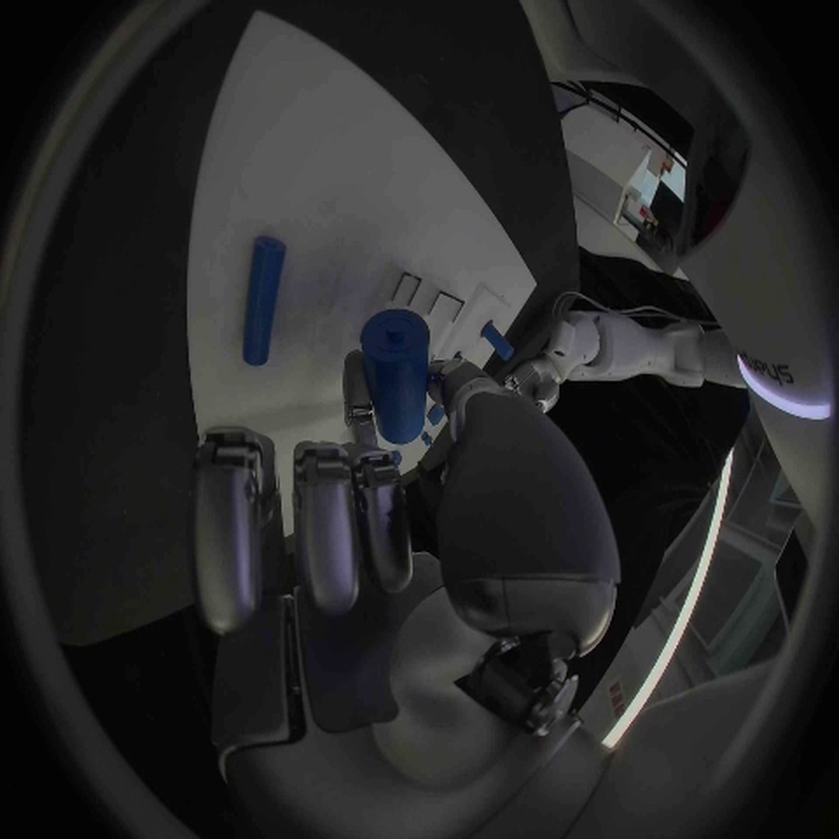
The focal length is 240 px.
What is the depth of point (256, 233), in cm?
7.9
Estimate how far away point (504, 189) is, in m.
0.153
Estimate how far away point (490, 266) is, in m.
0.211
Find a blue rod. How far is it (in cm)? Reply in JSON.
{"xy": [264, 298], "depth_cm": 8.8}
